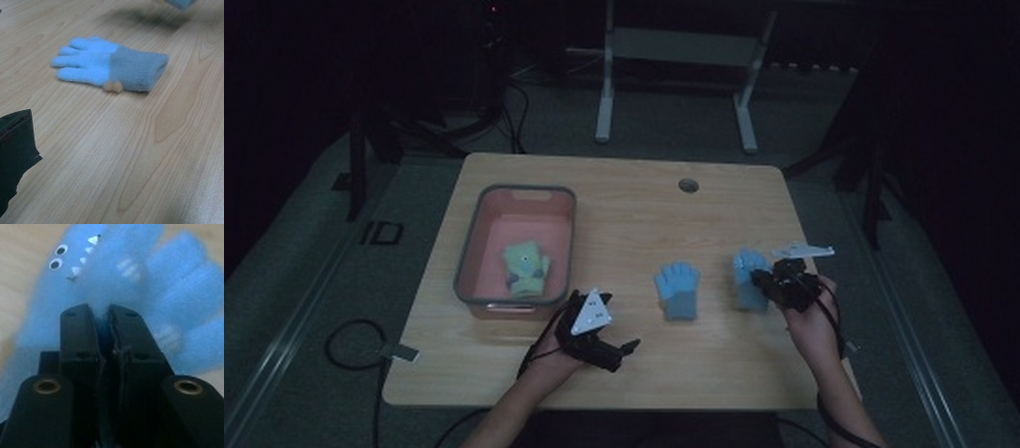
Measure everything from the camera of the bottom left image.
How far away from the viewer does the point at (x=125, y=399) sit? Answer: 0.078 m.
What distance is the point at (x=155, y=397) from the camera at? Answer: 0.077 m.
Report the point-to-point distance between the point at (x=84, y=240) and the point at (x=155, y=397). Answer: 0.069 m.
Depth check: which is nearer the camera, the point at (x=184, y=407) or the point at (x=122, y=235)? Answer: The point at (x=184, y=407).
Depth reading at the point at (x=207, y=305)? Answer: 0.122 m.
